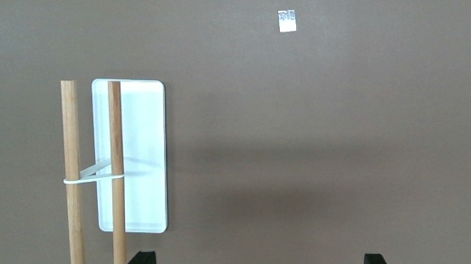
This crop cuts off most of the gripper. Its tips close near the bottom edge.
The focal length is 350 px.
Tell me whether the jaws would still fall short of the small white tray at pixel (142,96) once pushed 73cm along their axis.
Answer: no
From the jaws, how far left or right is the small white tray?
Answer: 20.1cm left
To have my jaws aim straight at the small white tray, which way in my camera view: up or down?
Answer: up
